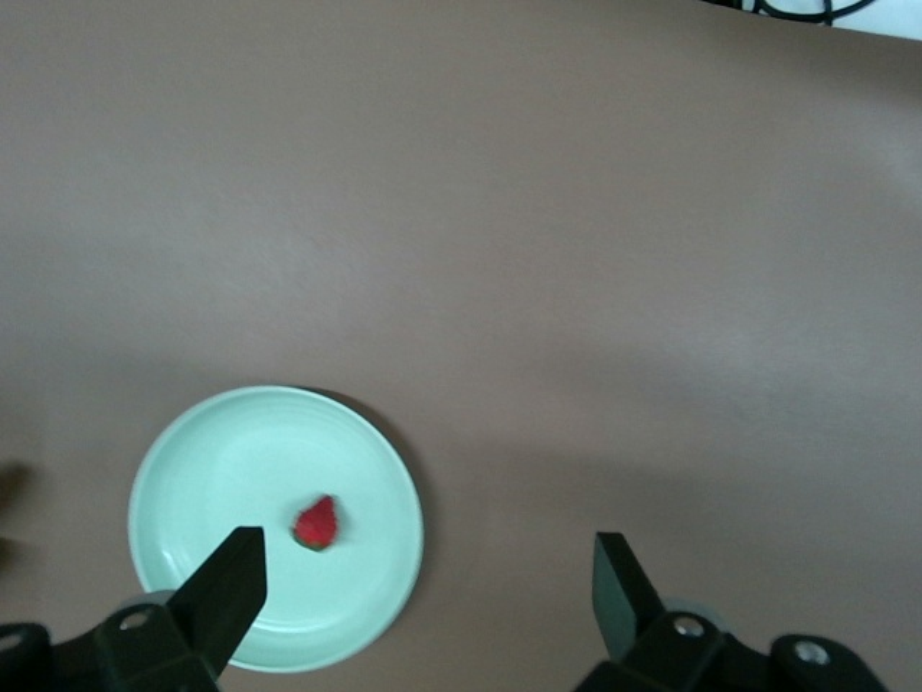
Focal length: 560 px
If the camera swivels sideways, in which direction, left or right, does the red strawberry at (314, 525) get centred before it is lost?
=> Left.
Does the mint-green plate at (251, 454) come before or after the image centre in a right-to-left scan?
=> After.
